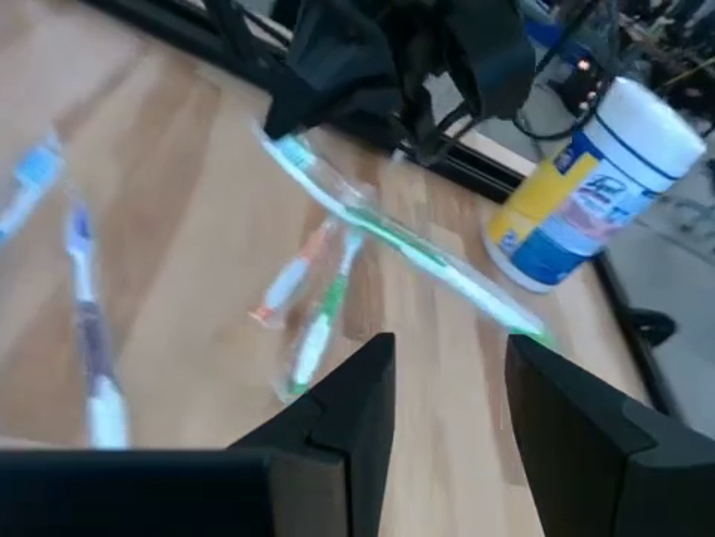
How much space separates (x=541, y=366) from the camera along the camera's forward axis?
8.3cm

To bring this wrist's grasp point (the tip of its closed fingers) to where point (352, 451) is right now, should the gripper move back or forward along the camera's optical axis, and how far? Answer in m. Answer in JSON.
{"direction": "back", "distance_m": 0.046}

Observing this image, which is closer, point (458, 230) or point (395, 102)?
point (395, 102)

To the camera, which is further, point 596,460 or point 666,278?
point 666,278

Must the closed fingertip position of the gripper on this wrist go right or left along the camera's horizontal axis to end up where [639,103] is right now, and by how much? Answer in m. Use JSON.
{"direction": "right", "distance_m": 0.224}

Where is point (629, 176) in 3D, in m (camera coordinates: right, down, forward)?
(0.245, -0.083, 0.414)

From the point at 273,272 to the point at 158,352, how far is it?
106 mm

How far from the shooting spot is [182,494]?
3.7 cm

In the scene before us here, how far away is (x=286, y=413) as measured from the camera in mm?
70

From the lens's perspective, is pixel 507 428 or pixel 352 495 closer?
pixel 352 495

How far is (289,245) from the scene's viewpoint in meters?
0.401

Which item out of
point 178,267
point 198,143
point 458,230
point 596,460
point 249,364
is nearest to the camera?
point 596,460

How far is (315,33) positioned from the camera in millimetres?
256

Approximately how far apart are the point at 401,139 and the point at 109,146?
1.001 ft

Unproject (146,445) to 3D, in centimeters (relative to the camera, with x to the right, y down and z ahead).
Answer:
(-10.7, 9.1, 25.9)

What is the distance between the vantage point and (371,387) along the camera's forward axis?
77mm

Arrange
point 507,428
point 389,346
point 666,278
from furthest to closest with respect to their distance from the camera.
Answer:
point 666,278 → point 507,428 → point 389,346

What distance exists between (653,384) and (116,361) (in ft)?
1.671

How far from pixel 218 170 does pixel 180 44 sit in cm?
18.5

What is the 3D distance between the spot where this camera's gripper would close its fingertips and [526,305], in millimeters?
426

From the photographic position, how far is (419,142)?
1.110ft

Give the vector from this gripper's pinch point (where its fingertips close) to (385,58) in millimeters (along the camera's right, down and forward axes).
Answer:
(-7, -126, 140)

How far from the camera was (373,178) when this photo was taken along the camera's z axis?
524 millimetres

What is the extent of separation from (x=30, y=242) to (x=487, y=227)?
417 millimetres

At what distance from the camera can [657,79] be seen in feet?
14.173

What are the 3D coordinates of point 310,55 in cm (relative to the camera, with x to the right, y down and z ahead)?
(-2.4, -11.1, 25.8)

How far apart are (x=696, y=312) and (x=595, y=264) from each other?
2.988 meters
